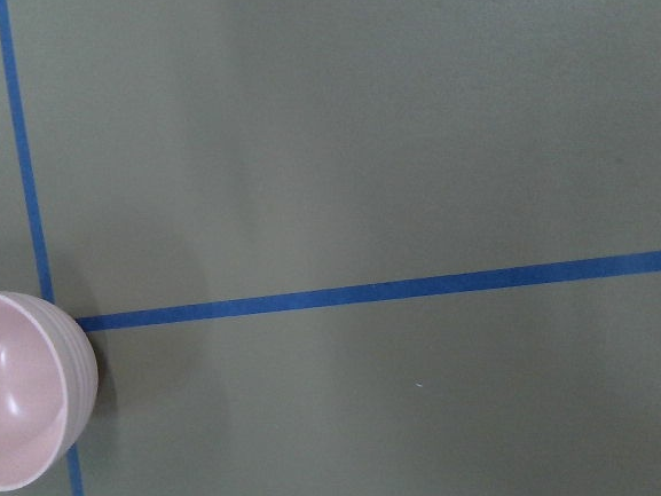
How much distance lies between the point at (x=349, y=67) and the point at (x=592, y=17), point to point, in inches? 4.9
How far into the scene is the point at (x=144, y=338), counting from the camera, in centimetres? 34.5
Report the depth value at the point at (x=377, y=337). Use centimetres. 30.2
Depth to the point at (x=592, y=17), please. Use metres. 0.258
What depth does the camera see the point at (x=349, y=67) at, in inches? 11.6
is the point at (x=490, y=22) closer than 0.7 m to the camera Yes
